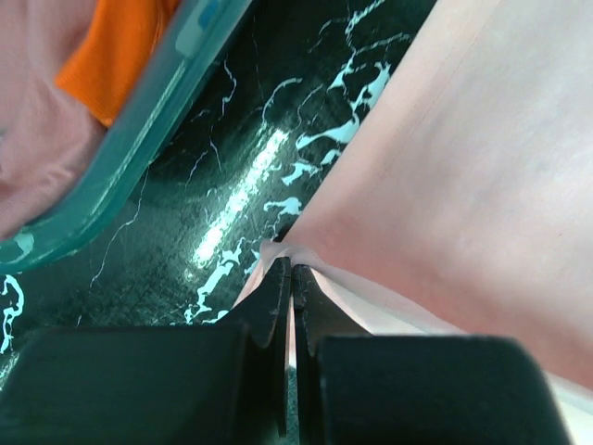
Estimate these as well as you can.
> Tell me the distance from the viewpoint to the spot at (456,380).
0.03 m
> Report the point-to-point distance between the spot at (324,71) and the spot at (209,180).
0.08 m
> What is the Euclidean distance between the spot at (133,233) and the spot at (502,244)?
0.20 m
> Compute the depth of the spot at (324,71) in camera coordinates.
0.18 m
> whether the spot at (133,233) is farther from the viewer than the spot at (516,129)
yes
> I'm wondering how far the spot at (456,380) is from the spot at (516,129).
0.18 m
> The spot at (502,244) — depth?
0.18 m
